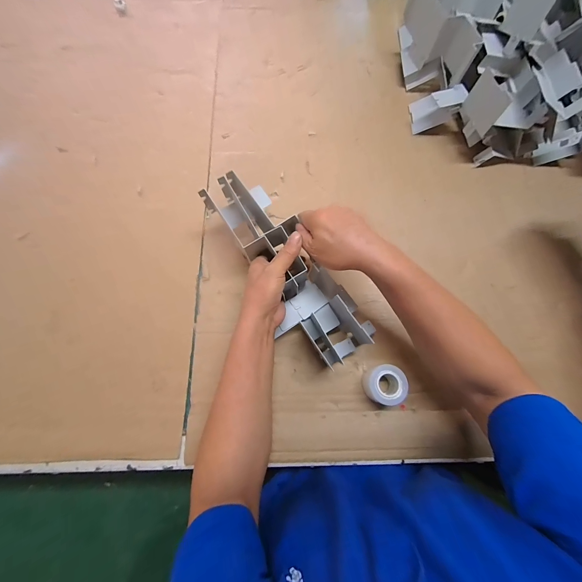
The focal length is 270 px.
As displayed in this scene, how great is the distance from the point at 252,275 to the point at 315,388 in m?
0.209

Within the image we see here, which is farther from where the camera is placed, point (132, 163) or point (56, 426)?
point (132, 163)

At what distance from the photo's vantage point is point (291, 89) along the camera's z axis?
23.34 inches

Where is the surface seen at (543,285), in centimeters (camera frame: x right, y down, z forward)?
(45.4, -1.1, 48.5)

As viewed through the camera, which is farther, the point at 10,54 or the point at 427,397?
the point at 10,54

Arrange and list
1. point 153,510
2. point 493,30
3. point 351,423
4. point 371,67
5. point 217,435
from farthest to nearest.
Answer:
point 153,510 > point 371,67 > point 493,30 > point 351,423 > point 217,435

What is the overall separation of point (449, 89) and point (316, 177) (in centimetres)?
31.6

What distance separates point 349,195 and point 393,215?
0.096 m

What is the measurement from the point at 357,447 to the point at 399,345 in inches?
6.68

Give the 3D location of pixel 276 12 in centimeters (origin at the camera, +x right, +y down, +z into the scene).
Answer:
(-3.5, -68.8, 66.8)

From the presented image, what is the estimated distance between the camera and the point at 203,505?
12.32 inches

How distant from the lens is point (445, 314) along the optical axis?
1.048ft

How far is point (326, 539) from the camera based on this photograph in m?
0.267

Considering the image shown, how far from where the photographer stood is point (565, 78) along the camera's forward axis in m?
0.486

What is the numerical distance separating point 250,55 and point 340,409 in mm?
782

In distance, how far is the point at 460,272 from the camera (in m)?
0.508

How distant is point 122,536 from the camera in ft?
3.493

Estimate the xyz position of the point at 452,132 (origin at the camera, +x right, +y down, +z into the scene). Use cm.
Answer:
(34.7, -34.0, 58.1)

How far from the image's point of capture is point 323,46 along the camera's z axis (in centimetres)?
64.0

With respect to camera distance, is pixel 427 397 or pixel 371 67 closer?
pixel 427 397

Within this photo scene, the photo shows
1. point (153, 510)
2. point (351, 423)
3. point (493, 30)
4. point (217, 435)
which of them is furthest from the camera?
point (153, 510)

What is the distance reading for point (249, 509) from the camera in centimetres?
32.7

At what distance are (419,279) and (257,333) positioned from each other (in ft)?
0.698
